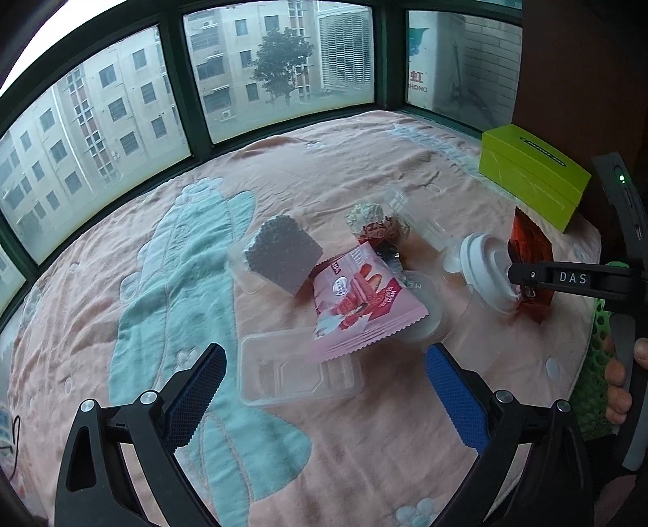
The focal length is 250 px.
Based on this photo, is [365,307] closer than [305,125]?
Yes

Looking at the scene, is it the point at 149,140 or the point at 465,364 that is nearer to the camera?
the point at 465,364

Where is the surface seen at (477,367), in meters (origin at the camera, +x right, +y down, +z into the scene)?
(0.131, 0.078, 0.173)

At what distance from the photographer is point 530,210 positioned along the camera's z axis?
30.2 cm

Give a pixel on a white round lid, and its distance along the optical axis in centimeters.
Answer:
(486, 268), 18.6 centimeters

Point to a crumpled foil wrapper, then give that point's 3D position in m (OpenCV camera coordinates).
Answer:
(373,223), at (0.047, -0.049, 0.229)

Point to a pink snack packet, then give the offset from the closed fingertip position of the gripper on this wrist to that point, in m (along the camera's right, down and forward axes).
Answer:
(357,304), offset (0.023, -0.015, 0.040)

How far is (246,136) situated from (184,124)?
0.556ft

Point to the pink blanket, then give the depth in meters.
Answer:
[365, 426], 0.158 meters

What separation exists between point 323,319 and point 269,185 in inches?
11.14

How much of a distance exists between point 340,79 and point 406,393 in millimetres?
802

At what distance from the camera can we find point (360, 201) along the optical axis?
33.1 centimetres

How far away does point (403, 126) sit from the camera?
0.557m

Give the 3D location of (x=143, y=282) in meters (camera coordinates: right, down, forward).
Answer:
(-0.242, 0.009, 0.273)

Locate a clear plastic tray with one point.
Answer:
(300, 369)

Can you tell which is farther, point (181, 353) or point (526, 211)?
point (526, 211)

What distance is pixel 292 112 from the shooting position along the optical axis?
58.9 centimetres

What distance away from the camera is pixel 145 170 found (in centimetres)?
45.1

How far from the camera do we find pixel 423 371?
0.590 feet

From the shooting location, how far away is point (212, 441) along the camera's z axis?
154 millimetres

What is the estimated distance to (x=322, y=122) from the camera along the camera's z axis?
60.7 cm

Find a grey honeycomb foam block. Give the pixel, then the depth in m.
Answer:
(284, 251), 0.226 m

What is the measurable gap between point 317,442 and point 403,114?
2.785 feet
